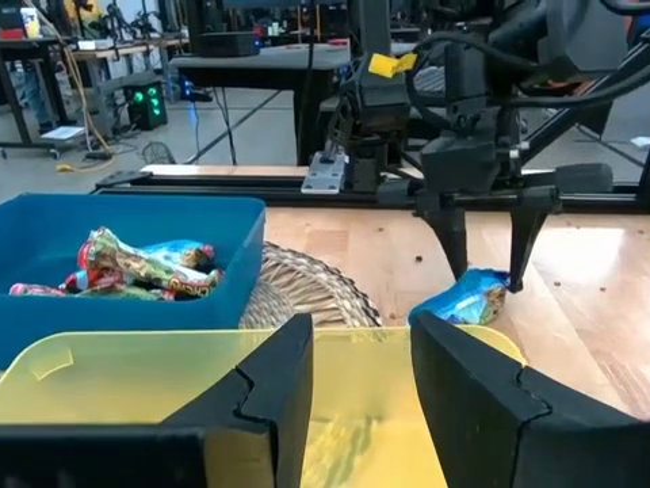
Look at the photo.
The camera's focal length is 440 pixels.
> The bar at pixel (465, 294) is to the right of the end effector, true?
Yes
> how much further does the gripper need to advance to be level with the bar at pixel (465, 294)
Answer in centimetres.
20.7
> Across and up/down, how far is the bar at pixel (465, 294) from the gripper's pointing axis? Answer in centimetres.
10.2 right and 9.3 down
